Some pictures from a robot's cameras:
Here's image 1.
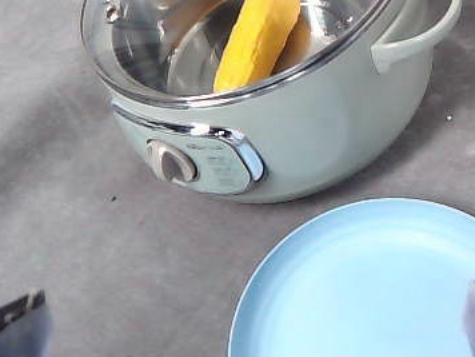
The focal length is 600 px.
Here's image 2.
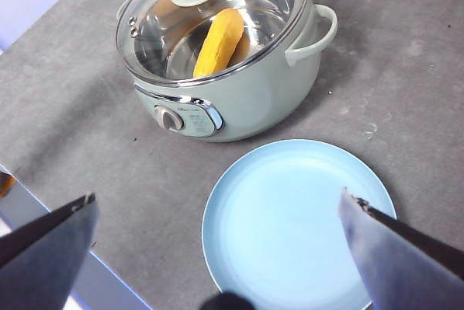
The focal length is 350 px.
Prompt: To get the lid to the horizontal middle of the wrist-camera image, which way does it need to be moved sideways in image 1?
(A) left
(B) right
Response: B

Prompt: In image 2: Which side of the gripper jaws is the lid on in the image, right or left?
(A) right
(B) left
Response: B

